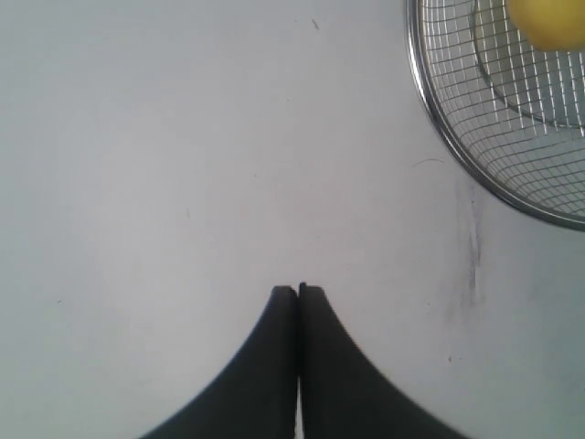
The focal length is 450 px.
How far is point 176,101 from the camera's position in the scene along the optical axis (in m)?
0.238

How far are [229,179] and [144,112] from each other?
5.6 cm

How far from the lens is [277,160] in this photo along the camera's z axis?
0.245m

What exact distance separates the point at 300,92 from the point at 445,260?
0.126m

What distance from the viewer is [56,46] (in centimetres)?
23.0

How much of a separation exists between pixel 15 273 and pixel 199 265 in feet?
0.324

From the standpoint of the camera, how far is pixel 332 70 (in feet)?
0.786

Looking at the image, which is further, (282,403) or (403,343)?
(403,343)

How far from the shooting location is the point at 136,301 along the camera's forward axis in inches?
9.98

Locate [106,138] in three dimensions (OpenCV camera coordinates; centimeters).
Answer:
(-9.7, -3.2, 23.9)

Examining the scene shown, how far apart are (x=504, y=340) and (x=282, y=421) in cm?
24.7

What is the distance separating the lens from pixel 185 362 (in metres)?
0.261

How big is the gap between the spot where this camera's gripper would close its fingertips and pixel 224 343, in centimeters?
15.5

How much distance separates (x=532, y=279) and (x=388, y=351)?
93 mm

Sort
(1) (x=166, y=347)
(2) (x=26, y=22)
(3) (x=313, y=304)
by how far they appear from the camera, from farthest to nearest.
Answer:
1. (1) (x=166, y=347)
2. (2) (x=26, y=22)
3. (3) (x=313, y=304)

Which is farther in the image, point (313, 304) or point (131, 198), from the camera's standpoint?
point (131, 198)

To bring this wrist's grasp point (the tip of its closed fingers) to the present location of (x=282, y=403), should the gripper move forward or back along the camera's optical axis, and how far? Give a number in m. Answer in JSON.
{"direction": "back", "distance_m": 0.052}

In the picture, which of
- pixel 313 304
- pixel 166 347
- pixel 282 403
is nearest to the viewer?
pixel 282 403

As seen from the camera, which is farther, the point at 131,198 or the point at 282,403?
the point at 131,198

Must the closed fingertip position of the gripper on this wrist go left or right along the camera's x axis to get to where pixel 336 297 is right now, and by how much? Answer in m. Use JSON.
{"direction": "right", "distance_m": 0.025}

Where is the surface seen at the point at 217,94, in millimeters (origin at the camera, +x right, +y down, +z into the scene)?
(-39, -55, 238)

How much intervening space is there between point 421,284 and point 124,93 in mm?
194

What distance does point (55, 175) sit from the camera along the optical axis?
240 mm

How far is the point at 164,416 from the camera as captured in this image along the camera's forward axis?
10.47 inches

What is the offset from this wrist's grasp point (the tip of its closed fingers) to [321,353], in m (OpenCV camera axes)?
(0.004, -0.004, -0.037)

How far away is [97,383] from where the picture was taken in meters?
0.260

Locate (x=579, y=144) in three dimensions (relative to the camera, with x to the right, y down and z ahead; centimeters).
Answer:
(15.5, -2.9, 24.4)
